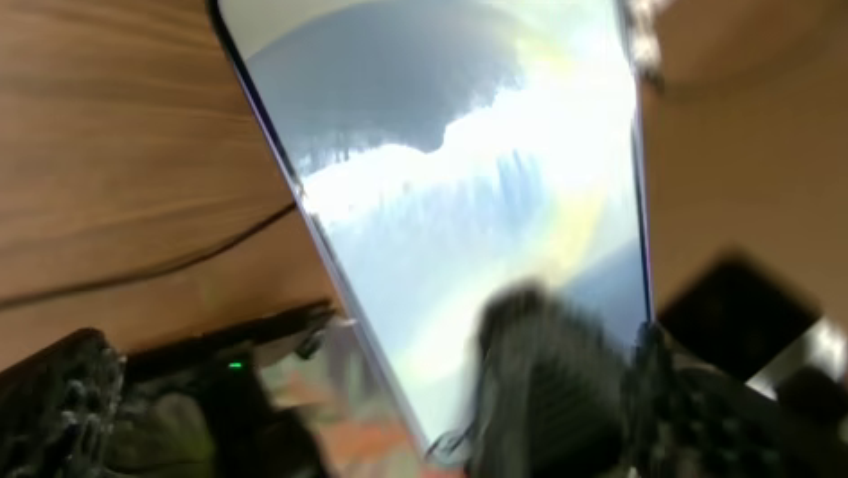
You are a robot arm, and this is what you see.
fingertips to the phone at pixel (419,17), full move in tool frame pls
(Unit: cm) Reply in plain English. 0.8 cm to the right, 5.0 cm up and 2.9 cm forward.
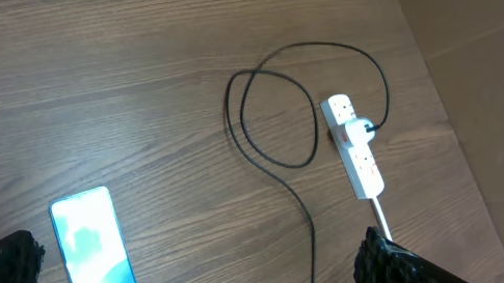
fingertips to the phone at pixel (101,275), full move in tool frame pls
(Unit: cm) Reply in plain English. 13.0 cm to the left, 28.5 cm down and 23.5 cm forward.
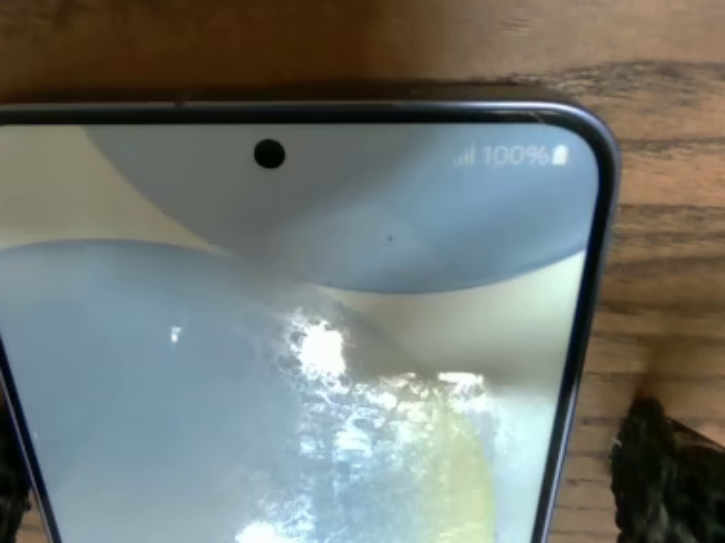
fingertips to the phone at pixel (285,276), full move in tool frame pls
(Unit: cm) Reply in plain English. 0.5 cm to the left, 3.2 cm up and 0.4 cm back.
